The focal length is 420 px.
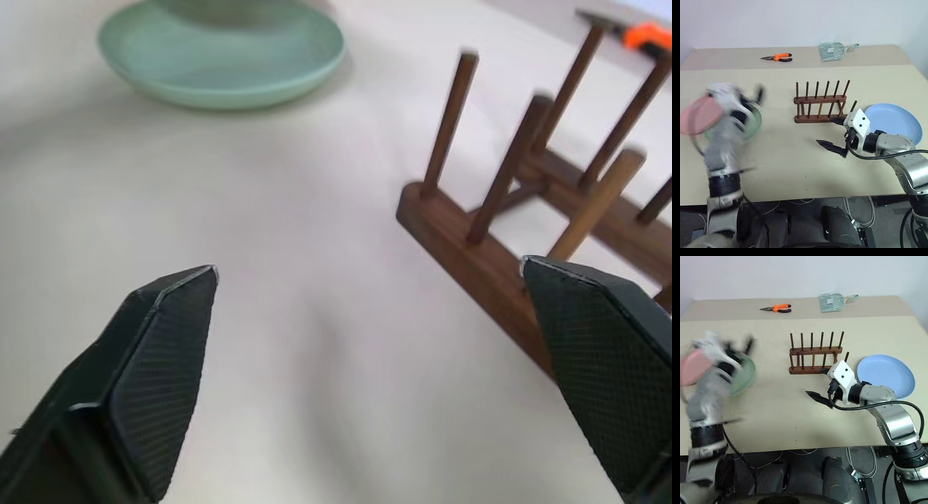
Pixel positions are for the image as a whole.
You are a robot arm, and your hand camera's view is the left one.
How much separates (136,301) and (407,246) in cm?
17.2

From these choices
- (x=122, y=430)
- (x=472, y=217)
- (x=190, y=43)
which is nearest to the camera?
(x=122, y=430)

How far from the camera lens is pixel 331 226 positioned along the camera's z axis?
0.754 ft

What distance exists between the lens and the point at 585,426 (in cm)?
7.7

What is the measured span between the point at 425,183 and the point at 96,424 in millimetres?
187

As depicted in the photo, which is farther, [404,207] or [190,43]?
[190,43]

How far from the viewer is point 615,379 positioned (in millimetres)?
69

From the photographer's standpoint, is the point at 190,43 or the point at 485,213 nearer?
the point at 485,213

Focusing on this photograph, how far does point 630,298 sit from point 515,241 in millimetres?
177

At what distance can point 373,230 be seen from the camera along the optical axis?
0.758 ft

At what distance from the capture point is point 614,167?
5.08 inches

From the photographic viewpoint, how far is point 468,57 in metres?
0.172

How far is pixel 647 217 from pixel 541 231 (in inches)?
2.04

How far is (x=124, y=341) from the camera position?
0.211ft

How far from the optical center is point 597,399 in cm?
7.3

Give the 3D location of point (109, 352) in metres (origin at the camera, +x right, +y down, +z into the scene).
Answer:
(-0.034, 0.015, 0.063)

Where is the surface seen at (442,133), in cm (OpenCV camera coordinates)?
(5.2, -5.5, 19.2)
